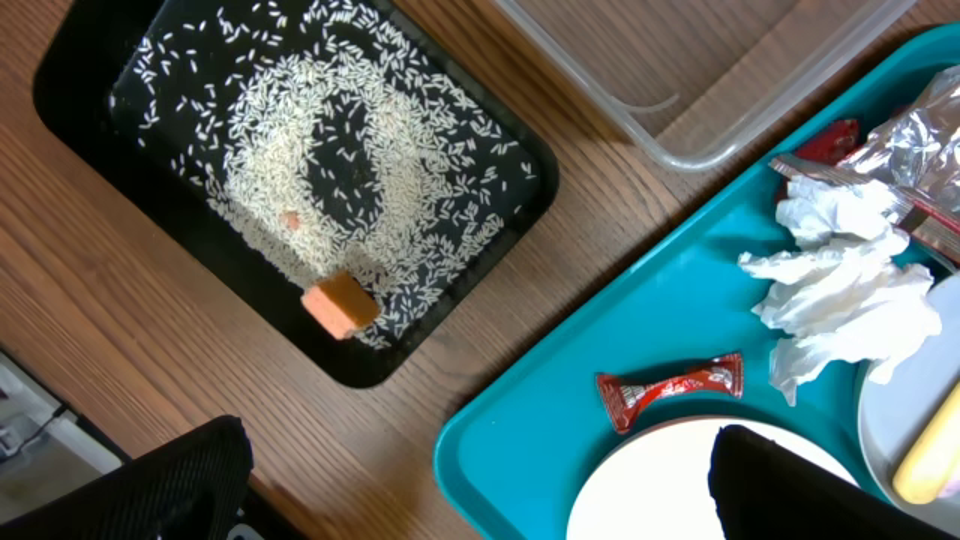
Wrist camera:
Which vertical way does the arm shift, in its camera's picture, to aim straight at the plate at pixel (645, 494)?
down
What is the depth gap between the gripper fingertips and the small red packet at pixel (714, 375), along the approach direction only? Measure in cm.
16.8
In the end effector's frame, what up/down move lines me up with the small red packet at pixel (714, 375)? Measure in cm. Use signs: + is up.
-11.6
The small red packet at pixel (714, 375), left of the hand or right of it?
right
